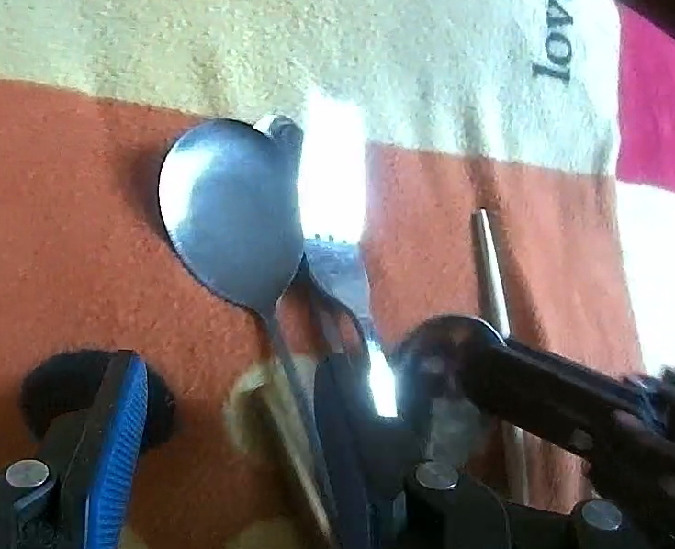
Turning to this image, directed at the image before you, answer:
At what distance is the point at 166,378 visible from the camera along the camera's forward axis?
0.131 m

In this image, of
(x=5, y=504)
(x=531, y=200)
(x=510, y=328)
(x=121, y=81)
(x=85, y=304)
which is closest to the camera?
(x=5, y=504)

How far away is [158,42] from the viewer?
15.9 centimetres

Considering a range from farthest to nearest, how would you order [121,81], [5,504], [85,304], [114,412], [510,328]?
1. [510,328]
2. [121,81]
3. [85,304]
4. [114,412]
5. [5,504]

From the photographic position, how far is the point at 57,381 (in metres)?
0.119

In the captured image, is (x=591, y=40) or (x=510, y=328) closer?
(x=510, y=328)

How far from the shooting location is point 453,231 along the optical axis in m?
0.195

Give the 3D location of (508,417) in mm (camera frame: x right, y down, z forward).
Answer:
(48, 39, 148)

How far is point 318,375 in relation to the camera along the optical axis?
0.120 metres

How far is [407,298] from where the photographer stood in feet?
0.572

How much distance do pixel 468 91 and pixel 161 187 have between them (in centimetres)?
12.9

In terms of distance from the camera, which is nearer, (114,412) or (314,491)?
(114,412)

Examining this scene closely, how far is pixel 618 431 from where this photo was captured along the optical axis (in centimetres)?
12.4

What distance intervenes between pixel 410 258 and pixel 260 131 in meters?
0.062

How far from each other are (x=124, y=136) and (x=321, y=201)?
61 mm

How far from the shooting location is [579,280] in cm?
22.0

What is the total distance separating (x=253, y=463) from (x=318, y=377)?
3.2cm

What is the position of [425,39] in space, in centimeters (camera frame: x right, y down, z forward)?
(3.6, -8.7, 20.0)

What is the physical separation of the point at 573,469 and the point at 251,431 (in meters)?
0.116

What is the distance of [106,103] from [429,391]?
0.409 feet

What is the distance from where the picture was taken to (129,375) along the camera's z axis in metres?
0.104

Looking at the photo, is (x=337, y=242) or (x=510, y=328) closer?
(x=337, y=242)

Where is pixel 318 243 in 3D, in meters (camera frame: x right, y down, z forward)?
(-0.005, -0.009, 0.161)
